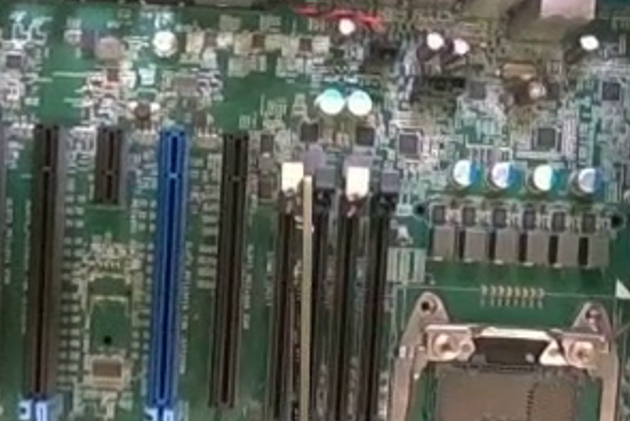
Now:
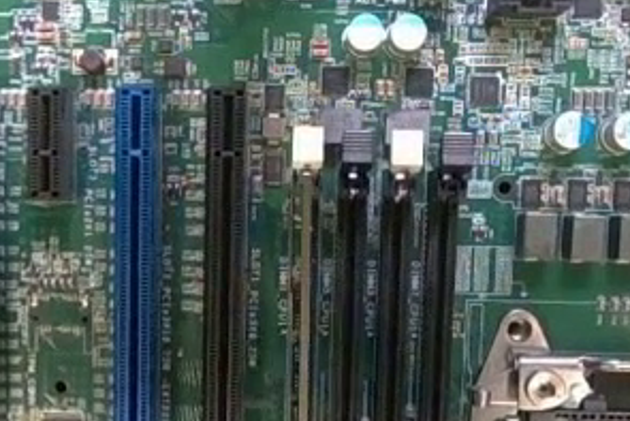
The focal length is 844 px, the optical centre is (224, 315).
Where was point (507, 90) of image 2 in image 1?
[423, 144]
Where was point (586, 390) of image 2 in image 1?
[472, 348]
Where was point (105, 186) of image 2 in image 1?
[147, 198]
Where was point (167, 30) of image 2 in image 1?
[194, 93]
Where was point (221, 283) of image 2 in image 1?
[228, 268]
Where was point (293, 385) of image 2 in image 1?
[274, 341]
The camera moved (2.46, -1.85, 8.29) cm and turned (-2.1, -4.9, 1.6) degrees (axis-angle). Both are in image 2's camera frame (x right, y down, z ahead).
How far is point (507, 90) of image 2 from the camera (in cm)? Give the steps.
Same point in image 1: (423, 144)
Lens distortion: small
With the camera's turn undone = (423, 144) rotated by (2.1, 4.9, -1.6) degrees = (497, 100)
Disparity in x = 497 - 507 = -10 px
Pixels from centre = 497 - 224 = 273 px
Depth = (focal length * move right - pixels from centre * move ahead) / disparity = (844 * 2.46 - 273 * 8.29) / (-10) = (2076.24 - 2263.17) / (-10) = -186.93 / (-10) = 18.7 cm
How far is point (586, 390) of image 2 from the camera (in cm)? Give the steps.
Same point in image 1: (472, 348)
Lens distortion: small
With the camera's turn undone = (472, 348) rotated by (2.1, 4.9, -1.6) degrees = (553, 309)
Disparity in y = 309 - 390 = -81 px
Pixels from centre = 309 - 315 = -6 px
Depth = (focal length * move down - pixels from centre * move ahead) / disparity = (844 * (-1.85) - (-6) * 8.29) / (-81) = (-1561.4 - (-49.74)) / (-81) = -1511.66 / (-81) = 18.7 cm
